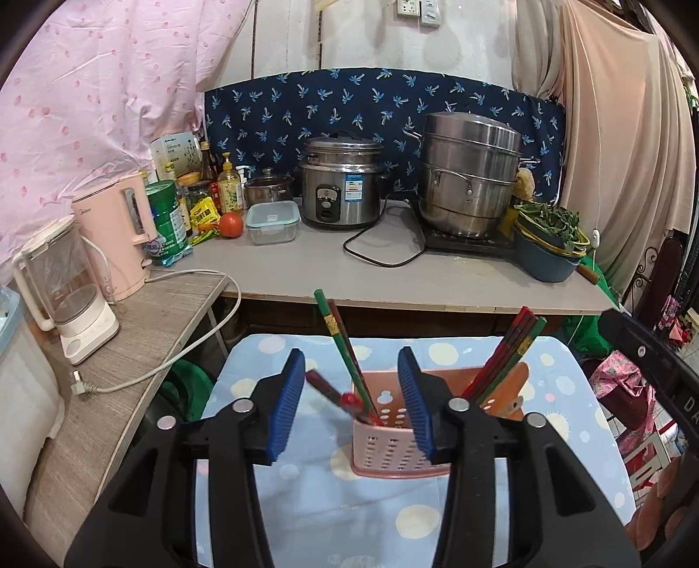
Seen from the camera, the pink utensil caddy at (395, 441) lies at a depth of 8.1 inches.
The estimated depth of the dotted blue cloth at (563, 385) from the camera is 13.8 inches.
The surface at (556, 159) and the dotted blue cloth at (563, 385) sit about 33.6 inches from each other.
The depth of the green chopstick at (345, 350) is 8.7 inches.
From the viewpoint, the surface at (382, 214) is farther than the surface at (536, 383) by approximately 21.4 inches.
